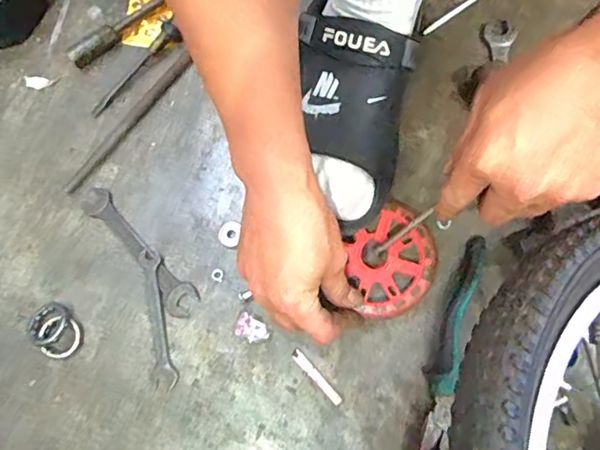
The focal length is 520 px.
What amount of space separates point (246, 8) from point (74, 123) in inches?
11.64

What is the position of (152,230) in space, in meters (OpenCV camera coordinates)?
(-0.135, 0.005, 0.477)

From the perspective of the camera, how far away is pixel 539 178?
0.993 feet

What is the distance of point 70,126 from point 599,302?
46.4cm

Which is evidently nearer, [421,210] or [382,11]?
[382,11]

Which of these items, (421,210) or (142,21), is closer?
(421,210)

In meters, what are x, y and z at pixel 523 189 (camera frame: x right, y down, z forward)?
(0.131, -0.021, 0.306)

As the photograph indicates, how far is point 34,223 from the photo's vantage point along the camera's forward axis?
475 millimetres

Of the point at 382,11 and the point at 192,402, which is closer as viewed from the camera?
the point at 382,11

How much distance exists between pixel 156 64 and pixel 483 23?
0.319m

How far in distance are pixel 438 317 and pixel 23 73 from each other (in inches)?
18.02

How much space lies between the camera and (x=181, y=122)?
1.634ft

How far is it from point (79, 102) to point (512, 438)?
46.1cm

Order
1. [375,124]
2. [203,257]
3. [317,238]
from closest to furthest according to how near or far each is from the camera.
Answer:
[317,238] → [375,124] → [203,257]

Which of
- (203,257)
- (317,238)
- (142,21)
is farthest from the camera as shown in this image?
(142,21)

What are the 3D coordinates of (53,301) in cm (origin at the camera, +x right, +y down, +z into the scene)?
(-21.8, 6.8, 46.0)

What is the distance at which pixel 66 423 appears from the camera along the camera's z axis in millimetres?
437

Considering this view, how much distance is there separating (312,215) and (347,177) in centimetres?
7.8

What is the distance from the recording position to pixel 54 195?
1.574ft

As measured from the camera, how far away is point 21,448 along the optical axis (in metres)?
0.430

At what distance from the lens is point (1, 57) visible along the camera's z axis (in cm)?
51.3

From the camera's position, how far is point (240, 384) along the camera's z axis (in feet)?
1.450

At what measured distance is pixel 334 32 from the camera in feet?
1.296
